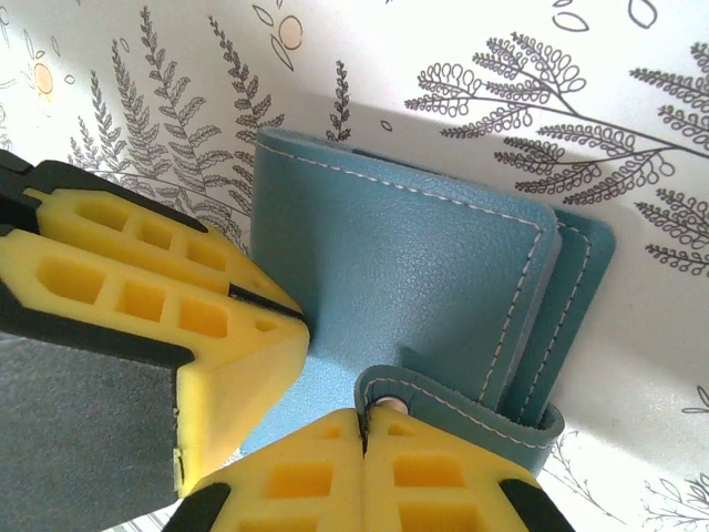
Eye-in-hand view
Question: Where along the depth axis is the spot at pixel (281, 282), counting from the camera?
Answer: 0.11 m.

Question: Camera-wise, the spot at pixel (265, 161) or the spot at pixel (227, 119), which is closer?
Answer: The spot at pixel (265, 161).

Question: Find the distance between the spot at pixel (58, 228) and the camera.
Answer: 0.08 m.

